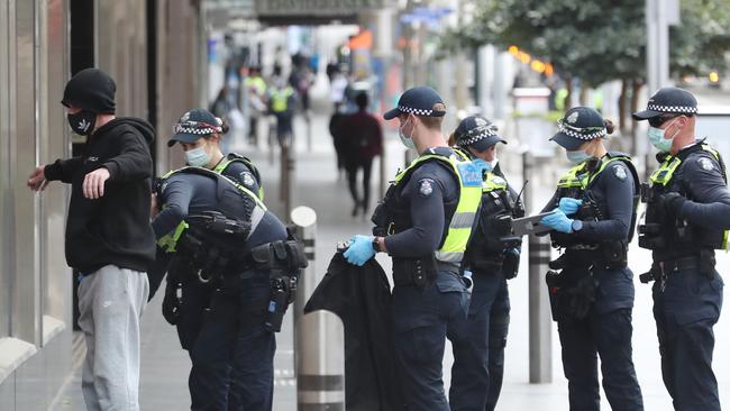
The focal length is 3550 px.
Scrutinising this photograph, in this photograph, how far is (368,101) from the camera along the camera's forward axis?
1965 inches

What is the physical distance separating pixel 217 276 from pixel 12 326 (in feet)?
6.31

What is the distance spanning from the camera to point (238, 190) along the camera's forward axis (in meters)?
17.1

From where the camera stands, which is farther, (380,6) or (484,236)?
(380,6)

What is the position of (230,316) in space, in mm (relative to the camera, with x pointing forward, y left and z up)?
(16984, 643, -530)

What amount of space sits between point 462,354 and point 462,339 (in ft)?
2.08

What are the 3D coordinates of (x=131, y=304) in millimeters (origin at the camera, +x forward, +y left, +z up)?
(15602, 1025, -437)

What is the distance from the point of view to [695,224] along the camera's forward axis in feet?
55.8

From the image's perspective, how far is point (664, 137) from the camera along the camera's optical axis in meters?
17.5

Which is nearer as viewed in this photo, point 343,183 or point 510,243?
point 510,243

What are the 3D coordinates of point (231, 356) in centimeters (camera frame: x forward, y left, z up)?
(1702, 64, -72)

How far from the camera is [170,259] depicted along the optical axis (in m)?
17.5

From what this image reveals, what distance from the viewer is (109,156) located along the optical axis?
15.4 meters

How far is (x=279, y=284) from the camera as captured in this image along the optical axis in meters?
16.9

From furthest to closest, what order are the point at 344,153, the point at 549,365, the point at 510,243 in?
the point at 344,153
the point at 549,365
the point at 510,243

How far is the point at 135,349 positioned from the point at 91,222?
0.71 m

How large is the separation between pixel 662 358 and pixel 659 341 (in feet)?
0.47

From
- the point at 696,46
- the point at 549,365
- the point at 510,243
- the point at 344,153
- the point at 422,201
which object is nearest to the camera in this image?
the point at 422,201

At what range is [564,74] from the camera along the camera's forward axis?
202 ft

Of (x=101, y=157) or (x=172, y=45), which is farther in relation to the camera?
(x=172, y=45)

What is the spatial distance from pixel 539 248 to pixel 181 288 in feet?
17.2

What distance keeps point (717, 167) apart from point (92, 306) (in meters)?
3.45

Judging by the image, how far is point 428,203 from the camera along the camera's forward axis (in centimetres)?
1533
